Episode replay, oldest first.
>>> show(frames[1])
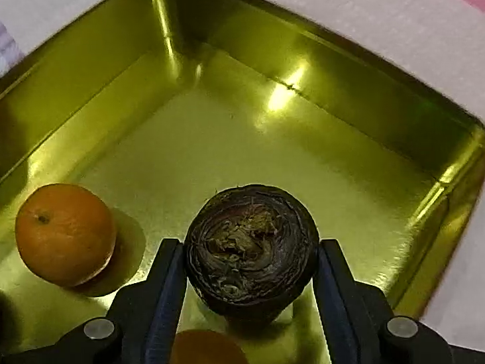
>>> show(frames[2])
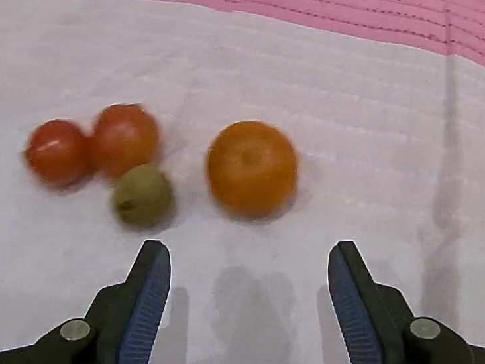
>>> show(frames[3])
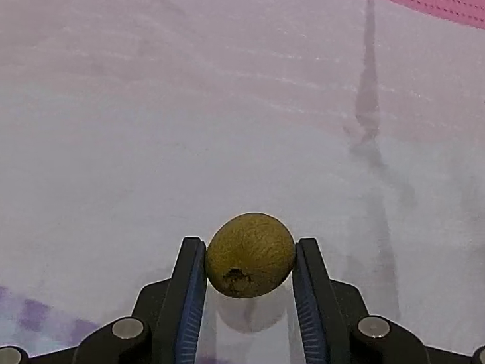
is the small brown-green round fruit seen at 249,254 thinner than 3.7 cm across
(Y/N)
Y
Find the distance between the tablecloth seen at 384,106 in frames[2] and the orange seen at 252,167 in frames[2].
Approximately 9.0 cm
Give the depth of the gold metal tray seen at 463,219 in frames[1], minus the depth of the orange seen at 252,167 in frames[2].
-3.7 cm
